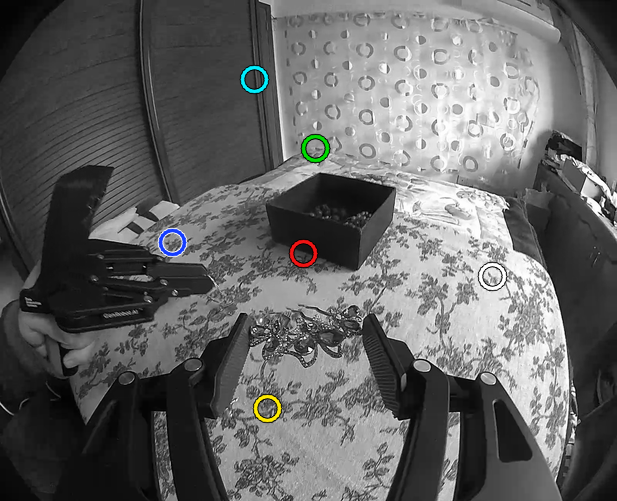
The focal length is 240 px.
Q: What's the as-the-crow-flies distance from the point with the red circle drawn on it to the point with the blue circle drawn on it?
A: 8.9 inches
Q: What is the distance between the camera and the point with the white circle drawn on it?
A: 9.2 inches
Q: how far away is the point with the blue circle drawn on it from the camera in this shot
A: 13.7 inches
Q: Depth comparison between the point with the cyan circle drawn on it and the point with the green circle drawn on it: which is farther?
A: the point with the green circle drawn on it
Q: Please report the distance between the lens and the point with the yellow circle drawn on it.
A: 6.1 inches
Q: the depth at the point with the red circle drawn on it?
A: 11.6 inches
